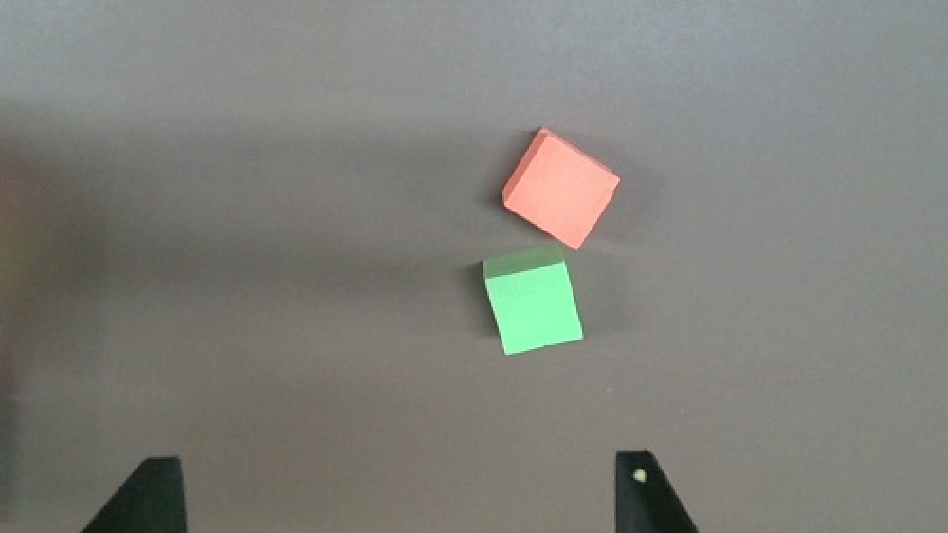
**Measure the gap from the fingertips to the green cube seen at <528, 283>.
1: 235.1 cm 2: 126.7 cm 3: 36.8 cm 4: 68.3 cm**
3

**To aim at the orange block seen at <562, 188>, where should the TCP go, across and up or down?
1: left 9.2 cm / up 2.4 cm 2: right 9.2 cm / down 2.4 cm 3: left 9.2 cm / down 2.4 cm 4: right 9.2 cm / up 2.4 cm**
4

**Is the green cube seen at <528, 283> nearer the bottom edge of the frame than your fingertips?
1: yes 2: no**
2

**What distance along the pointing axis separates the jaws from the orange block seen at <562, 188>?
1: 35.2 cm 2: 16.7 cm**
1

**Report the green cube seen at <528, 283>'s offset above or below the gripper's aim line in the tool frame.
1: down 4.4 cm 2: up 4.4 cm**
1

